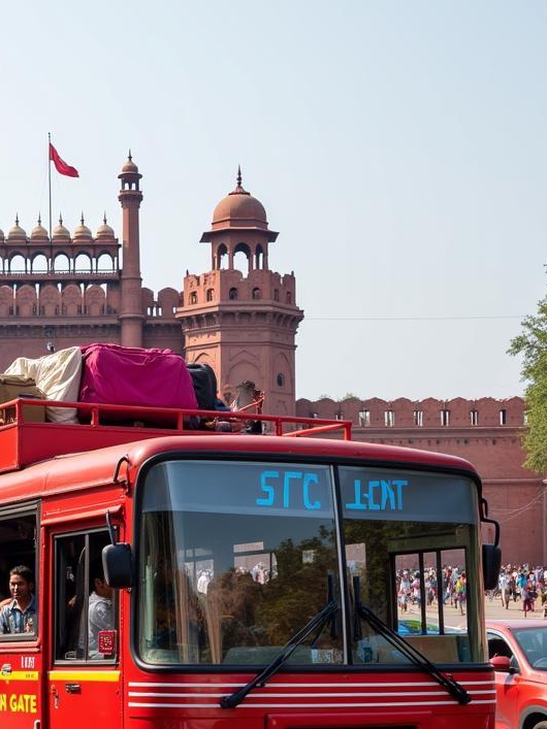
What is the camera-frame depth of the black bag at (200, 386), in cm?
944.5
